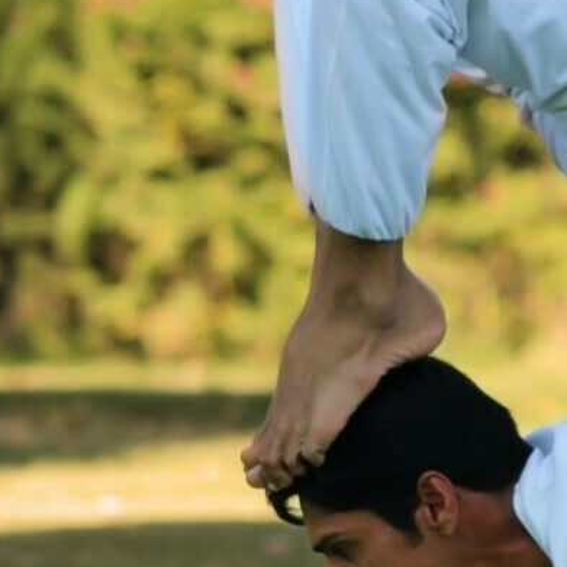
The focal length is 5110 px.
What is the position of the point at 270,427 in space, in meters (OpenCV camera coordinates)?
(-0.02, 0.21, 7.49)

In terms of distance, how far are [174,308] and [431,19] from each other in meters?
20.6

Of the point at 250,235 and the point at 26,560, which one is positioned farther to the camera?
the point at 250,235

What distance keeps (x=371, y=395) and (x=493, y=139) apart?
20682 mm

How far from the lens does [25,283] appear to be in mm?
28300

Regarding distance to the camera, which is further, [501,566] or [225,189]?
[225,189]

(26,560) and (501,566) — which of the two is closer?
(501,566)

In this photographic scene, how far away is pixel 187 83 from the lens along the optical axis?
91.1 feet

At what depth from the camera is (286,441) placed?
24.4 ft

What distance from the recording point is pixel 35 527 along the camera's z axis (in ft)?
57.3

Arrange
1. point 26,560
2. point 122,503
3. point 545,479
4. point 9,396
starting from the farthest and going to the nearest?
point 9,396 → point 122,503 → point 26,560 → point 545,479

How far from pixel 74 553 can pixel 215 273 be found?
12.0 metres

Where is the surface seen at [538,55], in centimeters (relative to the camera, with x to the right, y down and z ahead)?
(38, -34, 763)

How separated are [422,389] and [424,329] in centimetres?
10

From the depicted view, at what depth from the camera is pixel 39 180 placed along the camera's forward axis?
27.7 meters

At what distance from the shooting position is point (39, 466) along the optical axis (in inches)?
844

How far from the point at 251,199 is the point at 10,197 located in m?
1.34

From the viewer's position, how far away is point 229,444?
2295cm

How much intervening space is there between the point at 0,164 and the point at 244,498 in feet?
26.4

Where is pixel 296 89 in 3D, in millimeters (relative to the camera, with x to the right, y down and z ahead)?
(20, -294, 7727)

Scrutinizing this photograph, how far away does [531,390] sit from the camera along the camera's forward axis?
2438 centimetres

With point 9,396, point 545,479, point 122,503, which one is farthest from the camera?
point 9,396

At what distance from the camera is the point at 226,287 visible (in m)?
28.2
